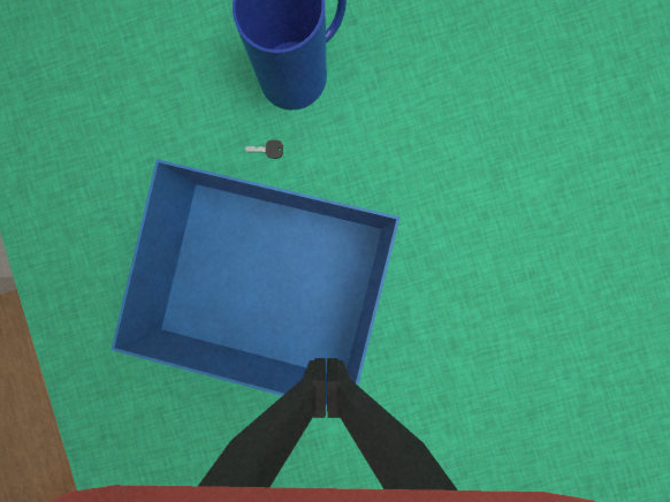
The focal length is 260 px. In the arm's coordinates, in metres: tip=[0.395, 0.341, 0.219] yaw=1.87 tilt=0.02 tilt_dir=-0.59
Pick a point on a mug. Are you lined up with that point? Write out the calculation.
Mug: pixel (282, 29)
Where the gripper would land: (328, 314)
Gap right in the image: about -0.057 m
Gap up in the image: about 0.355 m
Image right, in the arm's axes = (cos(yaw), sin(yaw)) = (cos(1.87), sin(1.87)) = (-0.295, 0.956)
Image up, in the arm's axes = (-sin(yaw), cos(yaw)) = (-0.956, -0.295)
Move = gap right * image right + gap up * image up = -0.057 * (-0.295, 0.956) + 0.355 * (-0.956, -0.295) = (-0.323, -0.159) m
Goal = tip + move = (0.395, 0.341) + (-0.323, -0.159) = (0.072, 0.182) m
Distance to move = sqrt((-0.323)^2 + (-0.159)^2) = 0.360 m
Lined up (within 0.02 m)? 0.360 >= 0.02, so no
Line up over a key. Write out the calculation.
Key: pixel (268, 149)
Where the gripper would land: (328, 314)
Gap right in the image: about -0.079 m
Gap up in the image: about 0.217 m
Image right, in the arm's axes = (cos(yaw), sin(yaw)) = (cos(1.87), sin(1.87)) = (-0.295, 0.956)
Image up, in the arm's axes = (-sin(yaw), cos(yaw)) = (-0.956, -0.295)
Move = gap right * image right + gap up * image up = -0.079 * (-0.295, 0.956) + 0.217 * (-0.956, -0.295) = (-0.184, -0.140) m
Goal = tip + move = (0.395, 0.341) + (-0.184, -0.140) = (0.211, 0.201) m
Distance to move = sqrt((-0.184)^2 + (-0.140)^2) = 0.231 m
Lined up before the move (within 0.02 m)? 0.231 >= 0.02, so no
